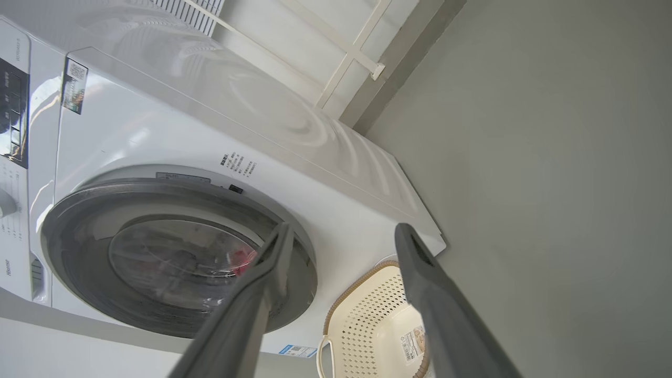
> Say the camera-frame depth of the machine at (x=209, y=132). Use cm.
Approximately 36.0 centimetres.
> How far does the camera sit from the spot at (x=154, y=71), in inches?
It's about 14.7 inches away.
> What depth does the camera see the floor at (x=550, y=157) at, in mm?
Approximately 470 millimetres.
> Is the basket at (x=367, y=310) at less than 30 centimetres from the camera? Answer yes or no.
No.
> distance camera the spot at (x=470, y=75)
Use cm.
The depth is 74.5 centimetres.
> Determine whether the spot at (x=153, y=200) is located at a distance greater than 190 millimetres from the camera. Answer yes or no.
Yes.
